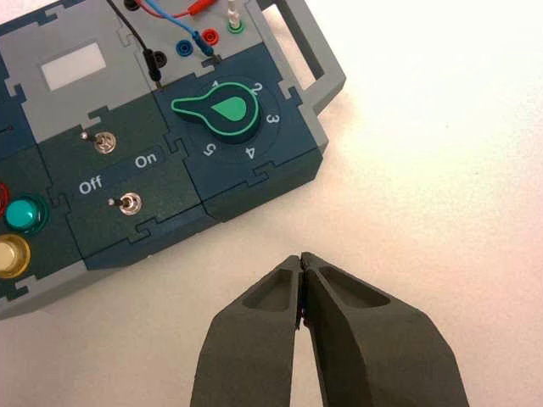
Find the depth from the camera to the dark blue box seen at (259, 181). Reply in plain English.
The dark blue box seen at (259, 181) sits about 28.0 centimeters away.
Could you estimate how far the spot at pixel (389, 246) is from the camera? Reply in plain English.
Around 35.6 centimeters.
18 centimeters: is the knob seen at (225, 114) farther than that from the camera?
yep
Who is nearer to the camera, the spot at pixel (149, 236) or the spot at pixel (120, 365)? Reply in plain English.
The spot at pixel (149, 236) is nearer the lens.
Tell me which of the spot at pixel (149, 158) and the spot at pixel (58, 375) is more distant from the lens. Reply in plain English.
The spot at pixel (58, 375), by depth.
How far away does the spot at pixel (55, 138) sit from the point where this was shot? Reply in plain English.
Somewhere near 28.8 centimeters.
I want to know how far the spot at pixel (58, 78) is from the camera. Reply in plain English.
Approximately 29.6 centimeters.
